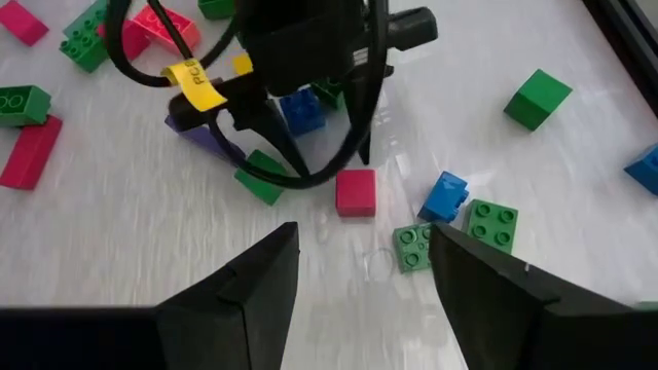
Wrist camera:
1. After a horizontal flip of the picture, which one should I tell a viewer is the rightmost, the small blue block at <448, 194> or the green long block at <24, 99>?
The green long block
2. If I put my fingers on the left side of the green long block at <24, 99>, from the camera's view, are they between the green long block at <24, 99> and the small blue block at <448, 194>?
No
3. Zoomed in at the bottom of this image and scrolling up, which of the small blue block at <448, 194> or the green long block at <24, 99> comes into view first?
The small blue block
